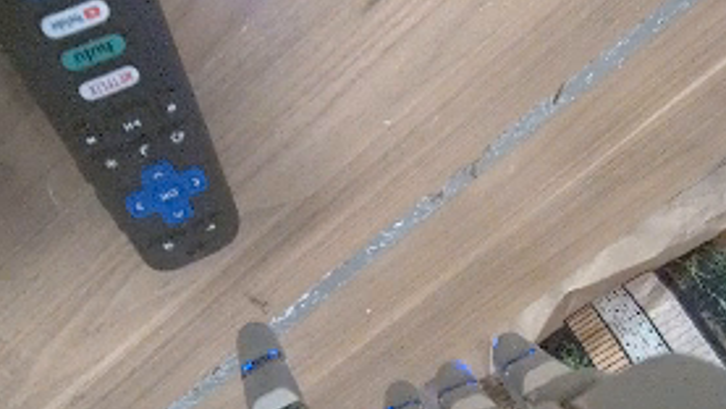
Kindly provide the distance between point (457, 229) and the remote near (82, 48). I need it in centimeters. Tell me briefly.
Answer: 25.3 centimetres
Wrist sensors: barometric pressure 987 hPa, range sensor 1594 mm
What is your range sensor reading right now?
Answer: 1594 mm
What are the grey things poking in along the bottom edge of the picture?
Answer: They are the fingers of your gripper.
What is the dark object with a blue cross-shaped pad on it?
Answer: A remote control
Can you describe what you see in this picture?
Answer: A dark remote control with a blue directional pad lies on a wooden surface crossed by a shiny grey strip, with grey gripper fingers reaching in from the bottom edge.
